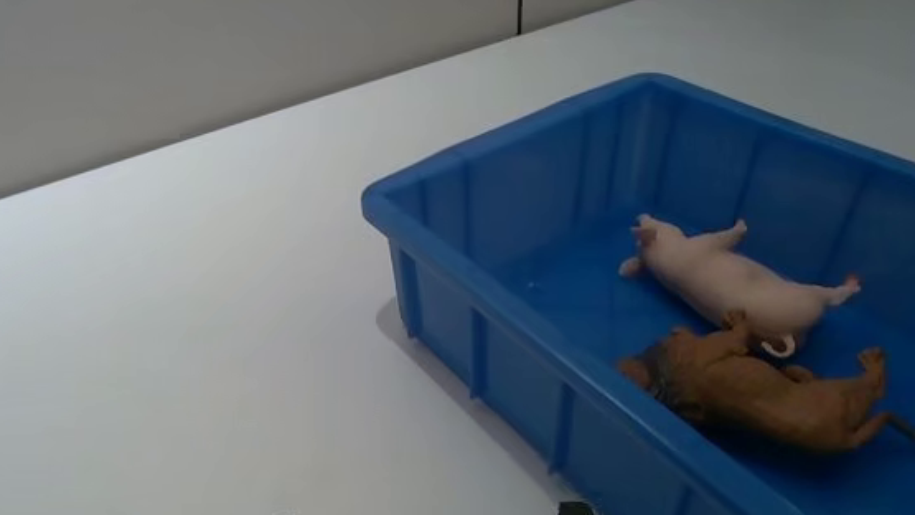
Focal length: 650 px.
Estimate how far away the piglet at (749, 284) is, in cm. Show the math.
Real span ≈ 8.5 cm
Endpoints: (634, 227), (819, 319)
Span in the image = sqrt((819 - 634)^2 + (319 - 227)^2) = 207 px
Depth = focal length * real span / span in the image = 650 * 8.5 / 207 = 26.7 cm
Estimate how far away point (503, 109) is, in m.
0.463
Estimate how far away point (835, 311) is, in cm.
28.2
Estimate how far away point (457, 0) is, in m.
0.527
